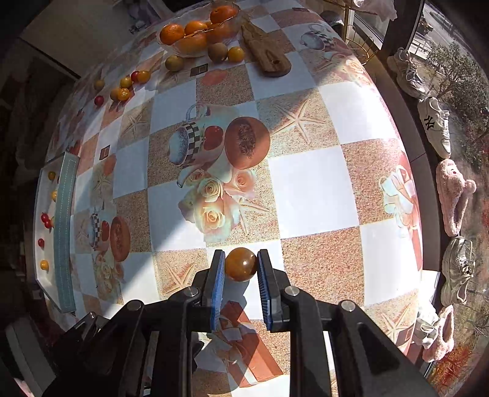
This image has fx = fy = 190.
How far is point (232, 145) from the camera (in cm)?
16.3
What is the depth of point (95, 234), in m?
0.202
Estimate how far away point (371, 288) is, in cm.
11.3
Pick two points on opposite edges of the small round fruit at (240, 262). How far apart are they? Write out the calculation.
Actual size ~ 2.3 cm
Endpoints: (240, 247), (240, 282)
Size in pixels = 282 - 247 = 35 px
